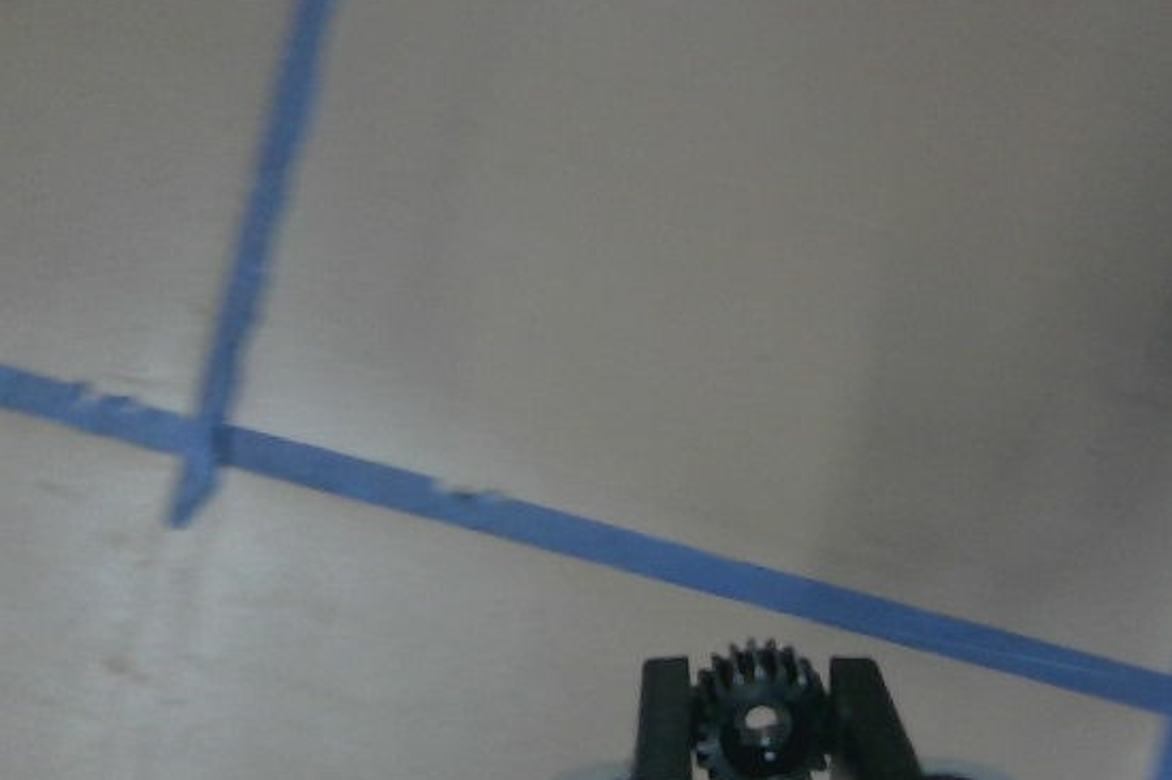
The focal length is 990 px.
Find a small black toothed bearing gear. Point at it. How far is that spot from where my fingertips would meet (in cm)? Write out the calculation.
Where the fingertips would meet: at (759, 719), depth ≈ 16.0 cm
Small black toothed bearing gear: at (759, 693), depth ≈ 14.1 cm
Ahead = object depth - fingertip depth = 14.1 - 16.0 = -1.9 cm
Right of the fingertips ≈ -0.1 cm
Down from the fingertips ≈ -1.0 cm
Distance = sqrt(ahead^2 + right^2 + down^2) = sqrt((-1.9)^2 + (-0.1)^2 + (-1.0)^2) = 2.1 cm
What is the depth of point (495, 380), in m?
0.237
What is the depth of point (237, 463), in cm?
23.5
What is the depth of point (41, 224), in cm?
23.2
